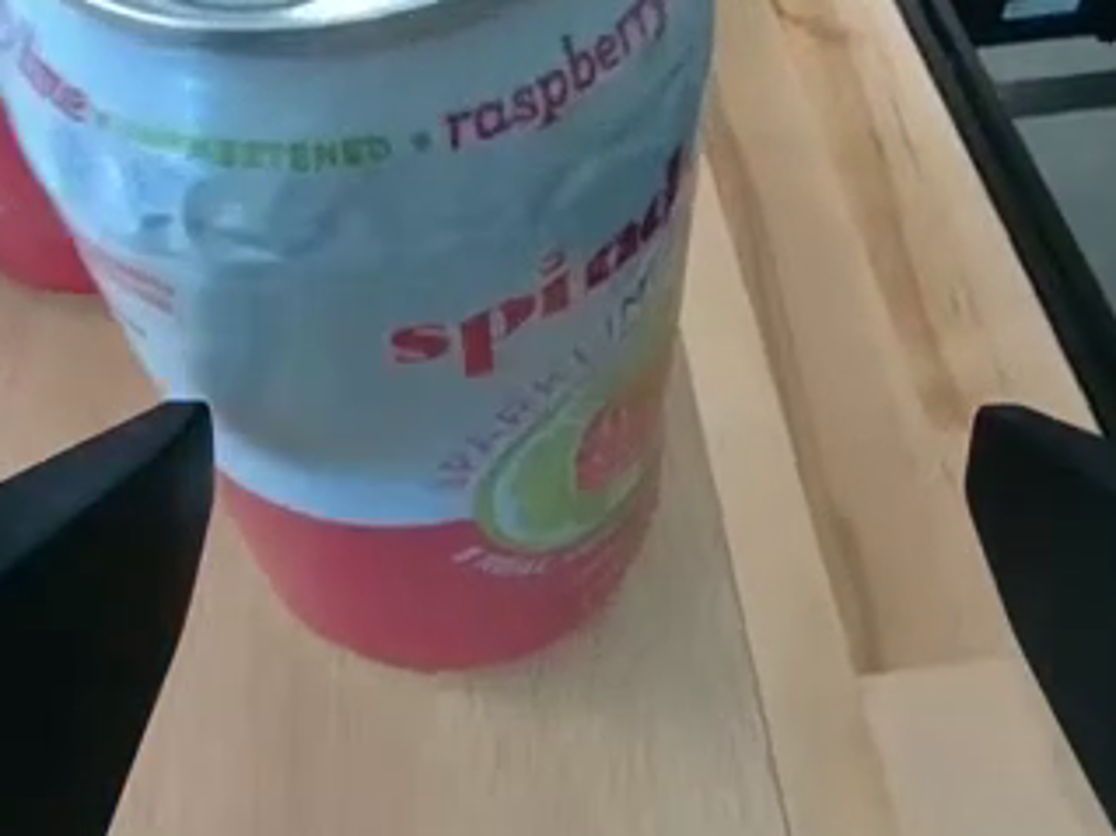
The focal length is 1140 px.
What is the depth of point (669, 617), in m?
0.174
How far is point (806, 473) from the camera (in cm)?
34.4
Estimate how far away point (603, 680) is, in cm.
16.8
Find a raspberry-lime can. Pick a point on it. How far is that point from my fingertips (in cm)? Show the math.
Where the fingertips would meet: at (605, 458), depth ≈ 11.0 cm
Raspberry-lime can: at (390, 148), depth ≈ 8.6 cm
Ahead = object depth - fingertip depth = 8.6 - 11.0 = -2.4 cm
Right of the fingertips ≈ -1.8 cm
Down from the fingertips ≈ -2.7 cm
Straight-line distance = √(ahead² + right² + down²) = √((-2.4)² + (-1.8)² + (-2.7)²) = 4.0 cm
